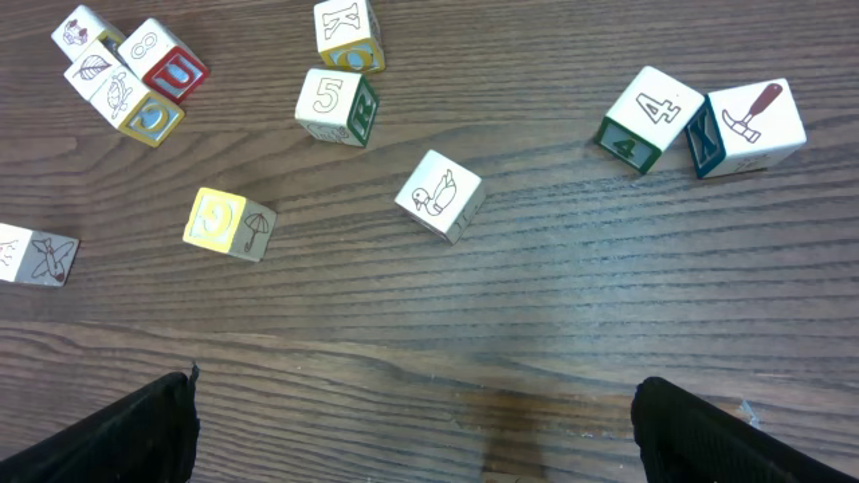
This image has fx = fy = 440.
Q1. From the camera's view, which of right or left makes the statement 'the umbrella cube @ <231, 223> lies to the ___ of the pale wooden cube @ <443, 193>' true?
a) right b) left
A1. b)

Q2. If a tool sweeps the umbrella cube @ <231, 223> leftward in the camera image, does the umbrella cube @ <231, 223> get closer to the pale wooden cube @ <443, 193>?
a) no b) yes
A2. a)

